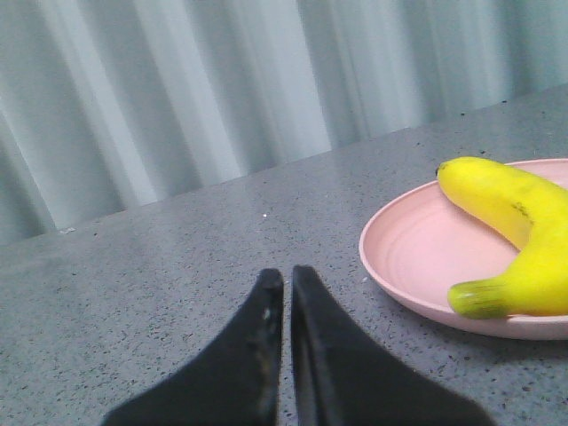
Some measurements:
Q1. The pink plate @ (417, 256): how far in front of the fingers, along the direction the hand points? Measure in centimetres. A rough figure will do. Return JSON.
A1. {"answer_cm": 19}

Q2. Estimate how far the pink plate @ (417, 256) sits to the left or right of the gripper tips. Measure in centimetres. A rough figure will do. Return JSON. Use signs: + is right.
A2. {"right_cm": 10}

